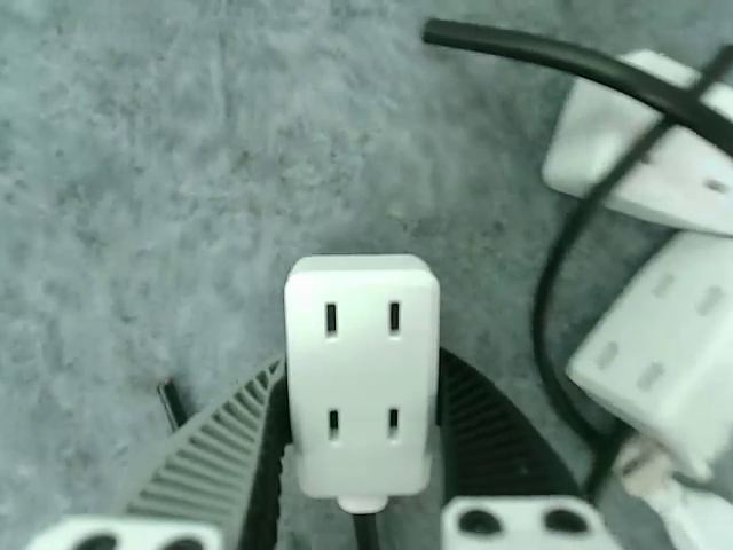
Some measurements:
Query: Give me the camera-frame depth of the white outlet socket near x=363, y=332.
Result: 10.4 centimeters
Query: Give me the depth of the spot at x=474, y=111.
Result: 13.3 centimeters
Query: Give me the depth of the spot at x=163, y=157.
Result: 12.7 centimeters
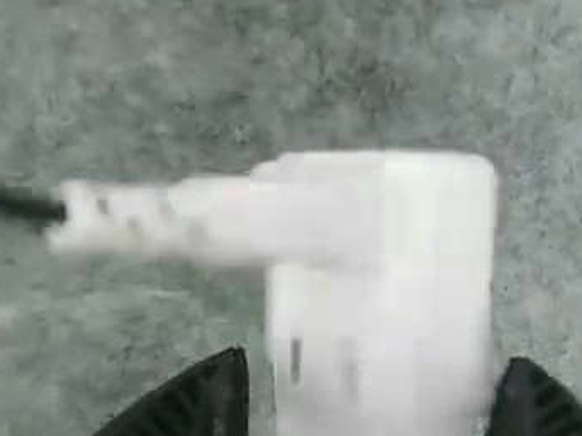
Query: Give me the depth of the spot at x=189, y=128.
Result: 15.3 centimeters
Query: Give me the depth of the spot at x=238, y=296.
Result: 15.7 centimeters
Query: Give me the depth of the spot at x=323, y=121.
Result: 15.6 centimeters
